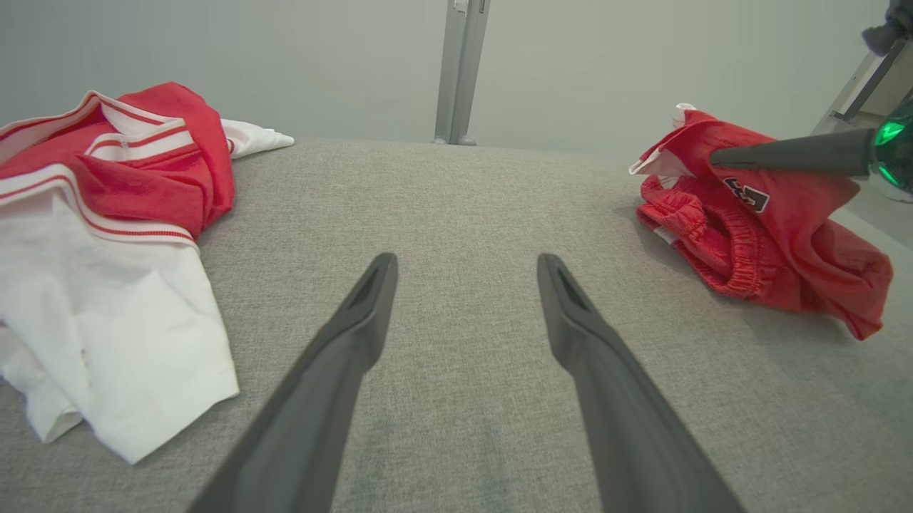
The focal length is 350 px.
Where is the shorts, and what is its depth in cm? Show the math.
Position in the image: (757, 242)
Edges: (736, 298), (784, 172)
Size in pixels = sqrt((784 - 736)^2 + (298 - 172)^2) = 135 px
True size ≈ 8.7 cm
Distance from the camera = focal length * true size / size in pixels = 350 * 8.7 / 135 = 22.6 cm
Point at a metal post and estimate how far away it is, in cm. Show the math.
Position in the image: (459, 72)
Edges: (441, 68), (477, 73)
Size in pixels = sqrt((477 - 441)^2 + (73 - 68)^2) = 36 px
True size ≈ 7.0 cm
Distance from the camera = focal length * true size / size in pixels = 350 * 7.0 / 36 = 68.1 cm
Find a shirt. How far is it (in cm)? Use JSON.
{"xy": [106, 236], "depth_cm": 16.4}
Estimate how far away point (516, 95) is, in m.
0.70
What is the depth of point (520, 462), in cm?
15.0
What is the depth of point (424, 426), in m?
0.15
